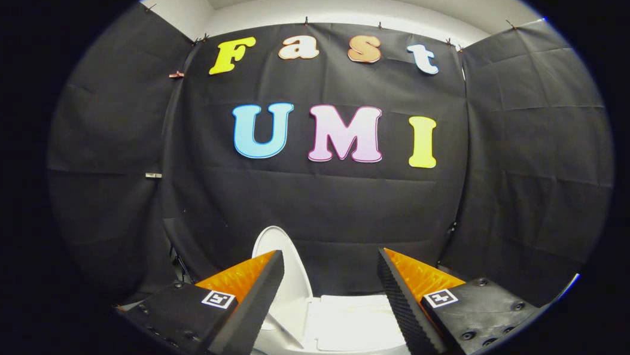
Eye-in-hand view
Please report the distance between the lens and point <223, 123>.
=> 35.7 inches
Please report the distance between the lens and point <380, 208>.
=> 35.0 inches
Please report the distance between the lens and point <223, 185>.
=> 35.5 inches
